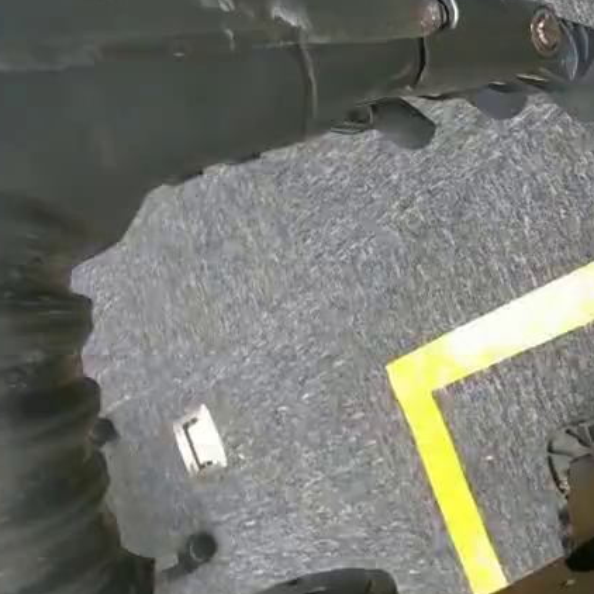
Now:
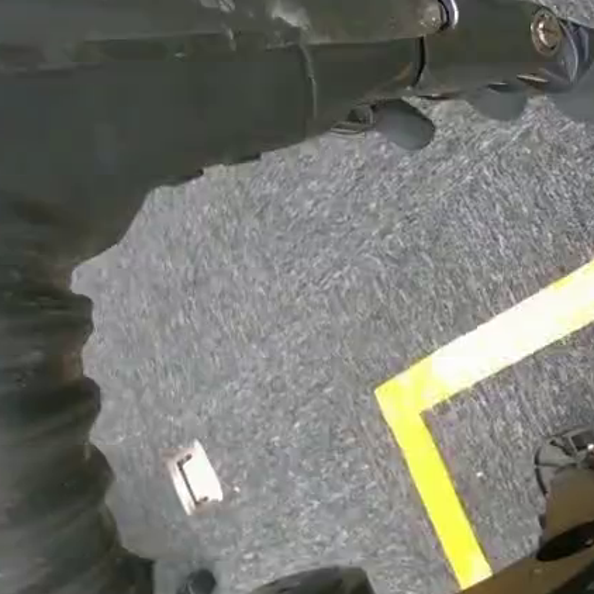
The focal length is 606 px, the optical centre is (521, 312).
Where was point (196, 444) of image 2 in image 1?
[202, 408]
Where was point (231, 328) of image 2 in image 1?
[243, 294]
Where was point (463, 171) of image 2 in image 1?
[491, 146]
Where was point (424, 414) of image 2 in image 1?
[436, 393]
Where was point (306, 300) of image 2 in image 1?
[320, 270]
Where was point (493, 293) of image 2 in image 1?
[515, 275]
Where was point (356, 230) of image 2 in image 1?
[376, 201]
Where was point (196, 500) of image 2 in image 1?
[200, 463]
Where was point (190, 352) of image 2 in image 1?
[200, 316]
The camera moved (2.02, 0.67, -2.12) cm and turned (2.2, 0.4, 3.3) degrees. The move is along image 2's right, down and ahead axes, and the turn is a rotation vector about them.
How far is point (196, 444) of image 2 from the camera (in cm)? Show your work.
Match in image 1: (202, 408)
Lens distortion: small
Without the rotation = (202, 408) rotated by (-2.2, -0.4, -3.3) degrees = (201, 451)
Shift in y = 451 − 444 = 7 px, too small to triangulate
Depth by eye ≈ 104.0 cm
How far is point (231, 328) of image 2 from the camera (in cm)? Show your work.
Match in image 1: (243, 294)
Lens distortion: small
Without the rotation = (243, 294) rotated by (-2.2, -0.4, -3.3) degrees = (238, 333)
Shift in x = 238 − 231 = 7 px, too small to triangulate
Depth by eye ≈ 97.7 cm
